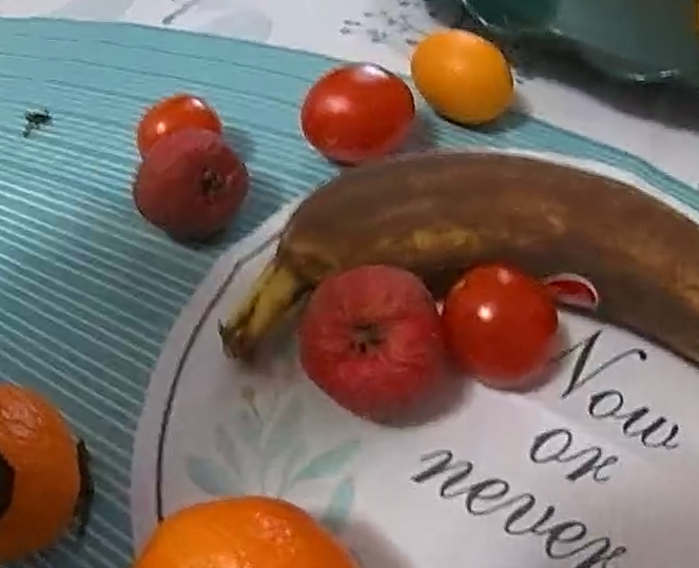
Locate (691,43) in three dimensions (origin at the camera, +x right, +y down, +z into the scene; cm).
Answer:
(15.9, -11.9, 25.5)

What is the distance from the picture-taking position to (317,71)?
0.244m

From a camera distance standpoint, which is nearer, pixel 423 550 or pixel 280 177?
pixel 423 550

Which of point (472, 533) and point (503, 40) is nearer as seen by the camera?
point (472, 533)

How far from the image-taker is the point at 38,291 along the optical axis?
0.182 m

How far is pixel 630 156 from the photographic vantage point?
0.691 ft

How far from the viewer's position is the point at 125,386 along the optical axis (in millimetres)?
159

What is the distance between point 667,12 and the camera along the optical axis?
0.274m

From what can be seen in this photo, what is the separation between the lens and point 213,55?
0.258m

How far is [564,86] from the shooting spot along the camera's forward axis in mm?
236

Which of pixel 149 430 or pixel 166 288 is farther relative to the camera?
pixel 166 288

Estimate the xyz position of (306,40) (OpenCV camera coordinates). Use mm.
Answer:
(-14, -104, 261)

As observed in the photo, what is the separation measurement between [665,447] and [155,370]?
13.2 centimetres

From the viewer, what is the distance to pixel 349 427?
14.9 cm

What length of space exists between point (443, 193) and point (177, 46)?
0.169 metres

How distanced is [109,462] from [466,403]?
89 millimetres

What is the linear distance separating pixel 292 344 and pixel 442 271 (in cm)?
4.3

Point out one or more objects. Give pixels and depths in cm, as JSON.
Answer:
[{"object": "tomato", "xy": [497, 325], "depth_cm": 14.2}, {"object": "red fruit", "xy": [370, 346], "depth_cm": 13.3}, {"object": "brown banana", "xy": [539, 240], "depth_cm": 14.9}]
